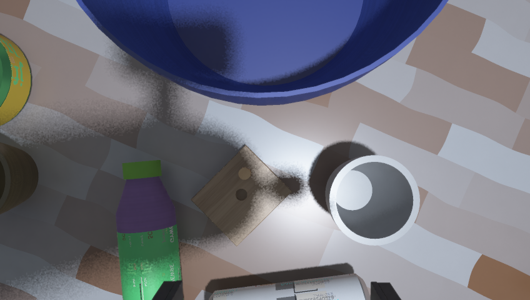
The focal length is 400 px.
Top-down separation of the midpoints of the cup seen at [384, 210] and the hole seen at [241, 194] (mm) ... 95 mm
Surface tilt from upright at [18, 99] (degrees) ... 0 deg
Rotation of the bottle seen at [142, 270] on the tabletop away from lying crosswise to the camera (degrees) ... 85 deg
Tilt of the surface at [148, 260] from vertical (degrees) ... 75 deg
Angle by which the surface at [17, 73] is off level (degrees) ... 90 deg
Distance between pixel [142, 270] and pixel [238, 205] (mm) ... 91 mm
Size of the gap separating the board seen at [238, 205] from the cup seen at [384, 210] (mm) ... 29 mm
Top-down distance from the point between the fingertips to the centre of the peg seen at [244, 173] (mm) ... 40 mm
